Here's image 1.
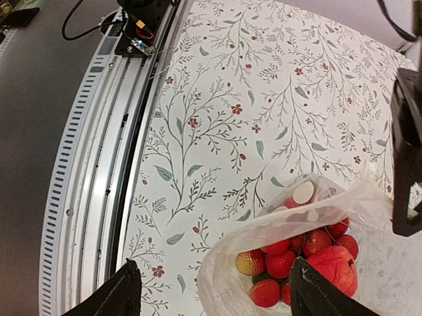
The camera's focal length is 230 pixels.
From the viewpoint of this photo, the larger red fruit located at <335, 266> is 0.167 m away.
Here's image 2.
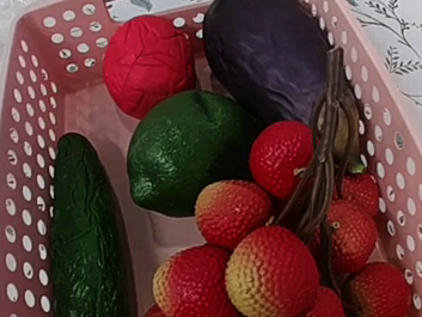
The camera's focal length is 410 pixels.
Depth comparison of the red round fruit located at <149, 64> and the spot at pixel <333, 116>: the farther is the red round fruit located at <149, 64>.
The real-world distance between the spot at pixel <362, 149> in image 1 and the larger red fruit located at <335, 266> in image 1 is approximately 0.298 m.
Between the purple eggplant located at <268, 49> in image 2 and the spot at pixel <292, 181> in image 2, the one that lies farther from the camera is the purple eggplant located at <268, 49> in image 2.
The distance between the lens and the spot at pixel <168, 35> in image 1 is 0.405 m.
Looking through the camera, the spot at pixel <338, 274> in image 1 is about 0.162 m away.
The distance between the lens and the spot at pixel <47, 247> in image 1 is 0.283 m.
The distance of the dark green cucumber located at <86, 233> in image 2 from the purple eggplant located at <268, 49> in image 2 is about 0.143 m.
